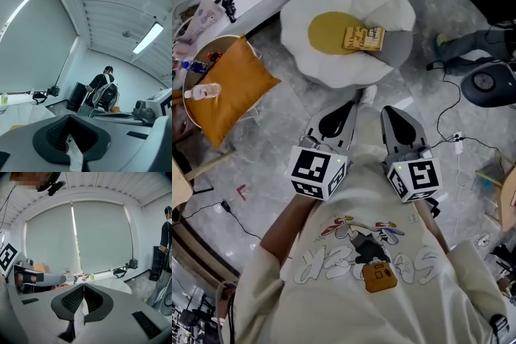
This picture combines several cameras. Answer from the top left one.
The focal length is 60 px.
Q1. The cushion @ (20, 114) is how far from the camera? Answer in cm.
A1. 55.7

Q2. Let me know the depth of the spot at (21, 84). Answer in cm.
A2. 74.9

Q3. Depth of the spot at (52, 76) from the viewer? Answer in cm.
A3. 160.4

Q4. Is the spot at (39, 110) out past 200 cm from the camera?
A4. no

Q5. If I drew a straight line from the cushion @ (20, 114) to the spot at (116, 68), how long would it be? Answer in cm.
A5. 332.9

Q6. Distance between the spot at (20, 104) and the spot at (21, 84) please
Answer in cm.
A6. 37.3

